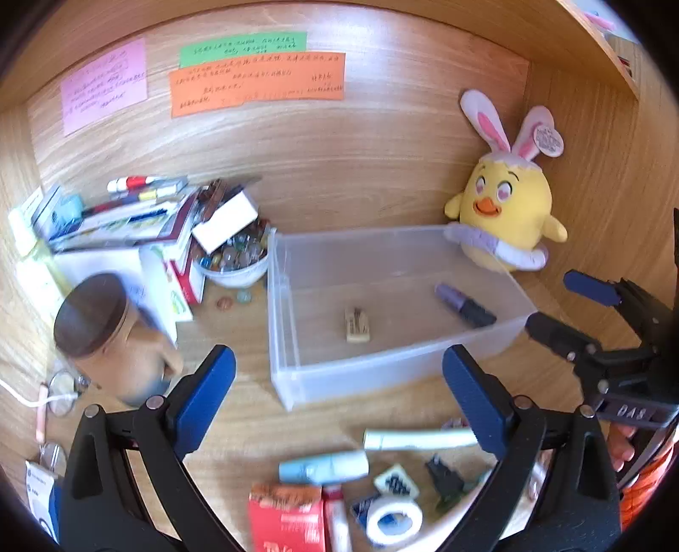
Prompt: Estimate depth: the purple-and-black small bottle located at (464, 305). Reply in plain English.
Response: That's 28.7 centimeters.

Prompt: Estimate depth: the beige eraser located at (357, 325). Reply in plain English.
Response: That's 27.2 centimeters.

Prompt: Estimate depth: the yellow chick plush located at (504, 212). Reply in plain English.
Response: That's 29.1 centimeters.

